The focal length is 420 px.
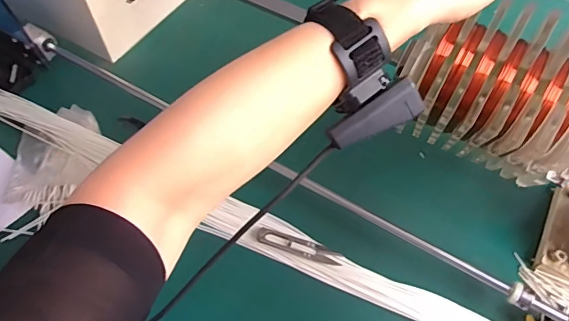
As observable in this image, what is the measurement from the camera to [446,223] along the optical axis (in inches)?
22.51

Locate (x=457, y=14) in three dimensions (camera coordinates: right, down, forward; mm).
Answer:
(121, -102, 296)

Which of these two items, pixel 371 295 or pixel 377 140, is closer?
pixel 371 295

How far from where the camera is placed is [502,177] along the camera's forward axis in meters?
0.526

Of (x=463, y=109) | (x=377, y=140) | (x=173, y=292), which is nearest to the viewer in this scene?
(x=173, y=292)

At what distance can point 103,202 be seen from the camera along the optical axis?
8.97 inches

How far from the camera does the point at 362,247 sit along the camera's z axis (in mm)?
593

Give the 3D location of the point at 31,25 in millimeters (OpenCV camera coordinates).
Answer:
(-374, -199, 626)

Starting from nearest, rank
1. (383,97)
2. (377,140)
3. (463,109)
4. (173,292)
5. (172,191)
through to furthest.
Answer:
(172,191)
(383,97)
(173,292)
(463,109)
(377,140)

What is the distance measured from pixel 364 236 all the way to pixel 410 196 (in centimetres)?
8.6

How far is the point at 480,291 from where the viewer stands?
496 mm

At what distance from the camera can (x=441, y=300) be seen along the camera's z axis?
0.476 m

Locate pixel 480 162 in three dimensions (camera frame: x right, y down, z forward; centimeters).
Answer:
(25.1, 0.3, 54.4)

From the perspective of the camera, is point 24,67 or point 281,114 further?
point 24,67

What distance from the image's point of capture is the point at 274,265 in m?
0.500

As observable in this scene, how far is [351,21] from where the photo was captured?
26.2 centimetres

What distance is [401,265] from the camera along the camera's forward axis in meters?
0.567

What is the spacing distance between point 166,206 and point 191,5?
0.606 meters

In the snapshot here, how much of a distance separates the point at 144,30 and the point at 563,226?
2.204ft

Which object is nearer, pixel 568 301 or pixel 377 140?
pixel 568 301

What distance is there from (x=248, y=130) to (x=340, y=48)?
0.077 meters

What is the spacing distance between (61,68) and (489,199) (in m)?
0.647

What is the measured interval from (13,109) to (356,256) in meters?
0.525
